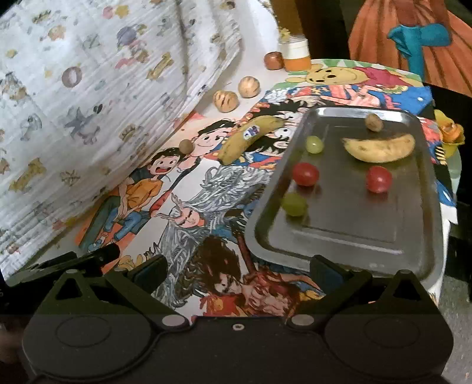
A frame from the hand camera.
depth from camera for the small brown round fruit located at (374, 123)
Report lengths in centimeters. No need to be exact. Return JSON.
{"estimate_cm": 27}
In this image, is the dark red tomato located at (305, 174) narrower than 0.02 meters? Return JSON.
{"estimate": false}
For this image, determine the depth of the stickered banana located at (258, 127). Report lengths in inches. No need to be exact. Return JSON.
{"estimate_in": 13}
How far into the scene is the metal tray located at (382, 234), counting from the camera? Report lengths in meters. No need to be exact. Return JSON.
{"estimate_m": 0.18}
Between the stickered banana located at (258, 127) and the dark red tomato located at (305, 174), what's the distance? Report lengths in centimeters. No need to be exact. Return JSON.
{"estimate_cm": 13}
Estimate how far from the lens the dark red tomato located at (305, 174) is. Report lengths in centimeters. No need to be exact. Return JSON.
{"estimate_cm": 24}
